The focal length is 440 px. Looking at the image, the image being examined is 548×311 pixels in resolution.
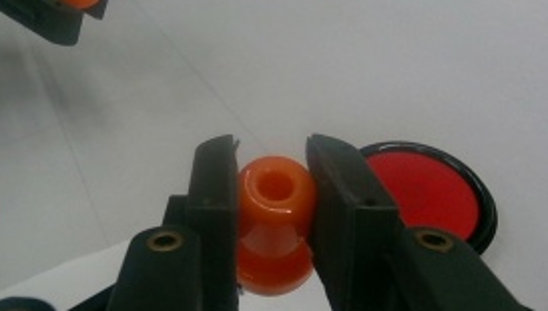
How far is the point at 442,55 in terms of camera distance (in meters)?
0.29

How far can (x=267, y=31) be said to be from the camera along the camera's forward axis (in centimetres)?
32.2

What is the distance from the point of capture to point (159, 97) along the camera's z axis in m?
0.27

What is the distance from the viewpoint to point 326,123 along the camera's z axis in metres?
0.25

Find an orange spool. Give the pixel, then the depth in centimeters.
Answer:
(271,221), 8.1 centimeters

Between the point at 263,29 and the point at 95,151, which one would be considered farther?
the point at 263,29

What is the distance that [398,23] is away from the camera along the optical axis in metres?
0.32

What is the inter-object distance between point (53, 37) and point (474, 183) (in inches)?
8.18

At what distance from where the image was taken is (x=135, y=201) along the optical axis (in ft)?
0.70

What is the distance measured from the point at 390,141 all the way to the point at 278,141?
59 mm

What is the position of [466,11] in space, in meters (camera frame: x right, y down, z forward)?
(0.139, -0.105, 0.328)

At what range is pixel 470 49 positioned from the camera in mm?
294

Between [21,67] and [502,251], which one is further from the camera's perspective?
[21,67]

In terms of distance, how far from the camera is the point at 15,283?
0.18m

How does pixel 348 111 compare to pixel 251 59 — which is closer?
pixel 348 111

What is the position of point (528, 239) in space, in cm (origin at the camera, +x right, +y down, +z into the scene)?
(10.6, 3.5, 19.3)

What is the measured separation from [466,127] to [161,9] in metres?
0.25

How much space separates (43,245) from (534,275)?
0.692 ft
